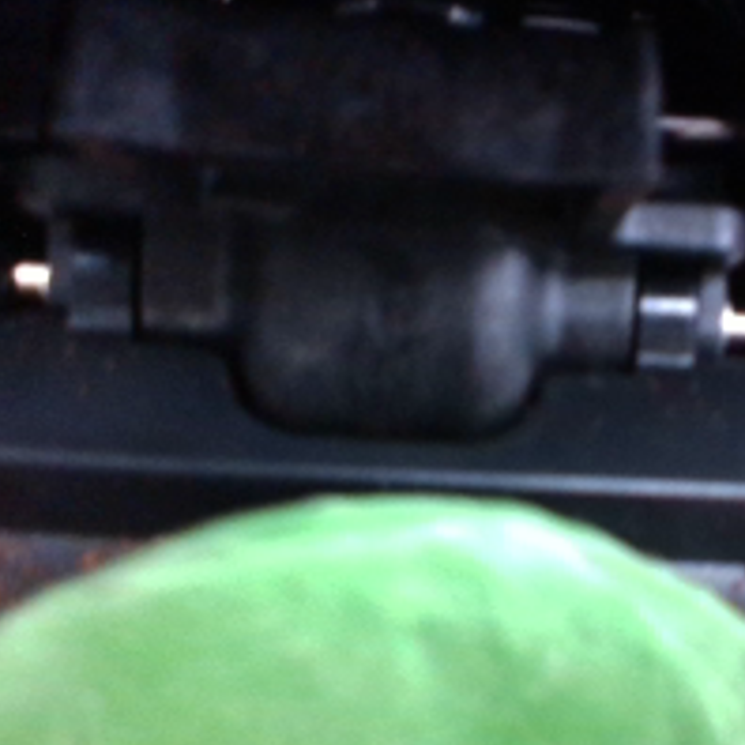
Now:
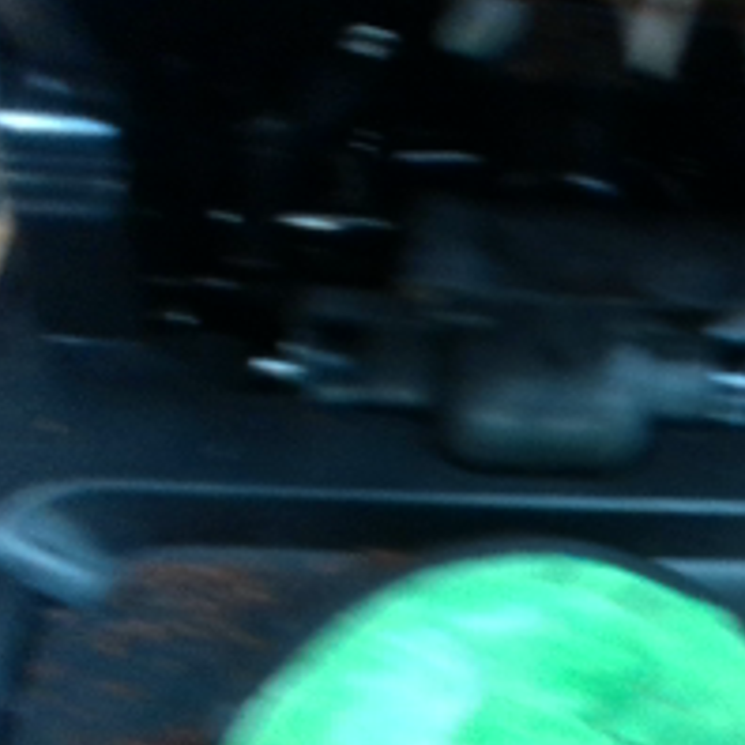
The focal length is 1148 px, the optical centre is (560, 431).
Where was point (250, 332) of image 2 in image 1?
[0, 230]
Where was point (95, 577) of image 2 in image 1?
out of view
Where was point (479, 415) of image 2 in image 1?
[285, 348]
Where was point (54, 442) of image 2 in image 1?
out of view
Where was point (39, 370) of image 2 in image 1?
out of view
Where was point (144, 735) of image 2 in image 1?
out of view
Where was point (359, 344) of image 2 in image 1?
[128, 245]
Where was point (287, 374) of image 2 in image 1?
[37, 287]
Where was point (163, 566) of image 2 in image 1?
out of view
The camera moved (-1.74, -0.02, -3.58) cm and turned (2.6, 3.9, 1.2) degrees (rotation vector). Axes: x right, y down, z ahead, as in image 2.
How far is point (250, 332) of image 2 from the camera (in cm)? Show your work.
In image 1: (0, 230)
Lens distortion: small
Corrected for the turn = (0, 230) rotated by (-2.6, -3.9, -1.2) degrees = (-100, 290)
Disparity in x = -100 - 250 = -350 px
Pixels from centre = -100 - 560 = -660 px
Depth = (focal length * move right - pixels from centre * move ahead) / disparity = (1148 * (-1.74) - (-660) * (-3.58)) / (-350) = (-1997.52 - 2362.8) / (-350) = -4360.32 / (-350) = 12.5 cm
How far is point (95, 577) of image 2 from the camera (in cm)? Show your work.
In image 1: out of view, so can't triangulate
Depth ~ 11.4 cm
